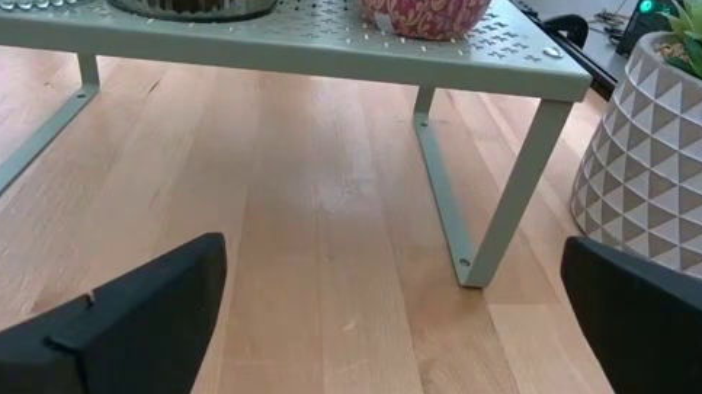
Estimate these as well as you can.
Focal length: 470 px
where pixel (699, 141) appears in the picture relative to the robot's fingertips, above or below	Above.
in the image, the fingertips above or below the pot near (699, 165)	Below.
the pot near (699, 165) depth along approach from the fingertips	5.6 inches.
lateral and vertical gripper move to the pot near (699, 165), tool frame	Right by 6.8 inches, down by 1.0 inches.
